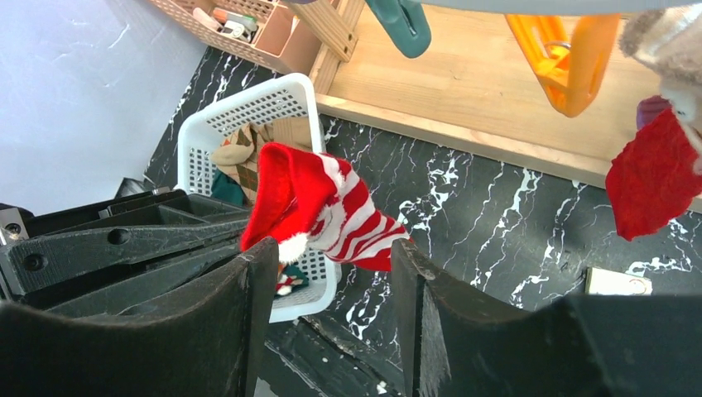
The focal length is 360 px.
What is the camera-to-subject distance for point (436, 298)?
0.080 metres

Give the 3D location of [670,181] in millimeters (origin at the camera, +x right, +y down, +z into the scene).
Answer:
(219, -14, 244)

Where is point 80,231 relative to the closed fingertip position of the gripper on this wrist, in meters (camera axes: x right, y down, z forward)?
(-0.121, -0.003, 0.020)

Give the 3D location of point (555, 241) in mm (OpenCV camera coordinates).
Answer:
(258, 49, 453)

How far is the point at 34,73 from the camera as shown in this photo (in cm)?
59.0

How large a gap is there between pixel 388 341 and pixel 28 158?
0.702 meters

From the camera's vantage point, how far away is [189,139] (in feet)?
1.982

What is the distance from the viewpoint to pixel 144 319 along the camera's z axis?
0.064 metres

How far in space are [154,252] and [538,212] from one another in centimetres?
44.7

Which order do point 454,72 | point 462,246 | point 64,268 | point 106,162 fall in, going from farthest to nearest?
point 106,162, point 454,72, point 462,246, point 64,268

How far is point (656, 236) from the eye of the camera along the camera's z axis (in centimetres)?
41.3

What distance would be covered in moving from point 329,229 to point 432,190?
34.5 cm

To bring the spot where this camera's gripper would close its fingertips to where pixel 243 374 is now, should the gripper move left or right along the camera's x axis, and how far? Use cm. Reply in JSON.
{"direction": "left", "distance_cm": 2.2}

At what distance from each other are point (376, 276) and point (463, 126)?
0.255 metres

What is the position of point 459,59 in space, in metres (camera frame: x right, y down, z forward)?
(0.162, -0.216, 0.540)

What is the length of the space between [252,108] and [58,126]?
0.382 meters

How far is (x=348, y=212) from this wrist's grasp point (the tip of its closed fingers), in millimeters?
70

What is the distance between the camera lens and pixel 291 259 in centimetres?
17.6

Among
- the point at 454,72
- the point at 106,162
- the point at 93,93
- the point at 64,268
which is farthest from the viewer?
the point at 106,162

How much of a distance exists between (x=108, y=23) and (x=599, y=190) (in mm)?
834

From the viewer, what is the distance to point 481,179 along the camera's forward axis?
0.502m

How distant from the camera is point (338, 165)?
19.9cm

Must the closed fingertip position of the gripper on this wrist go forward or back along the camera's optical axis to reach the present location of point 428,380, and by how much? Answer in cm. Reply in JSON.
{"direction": "back", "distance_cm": 6.9}

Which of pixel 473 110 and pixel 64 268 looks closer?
pixel 64 268

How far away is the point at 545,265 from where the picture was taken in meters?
0.452

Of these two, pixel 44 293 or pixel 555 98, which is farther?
pixel 44 293

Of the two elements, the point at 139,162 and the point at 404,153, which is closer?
the point at 404,153
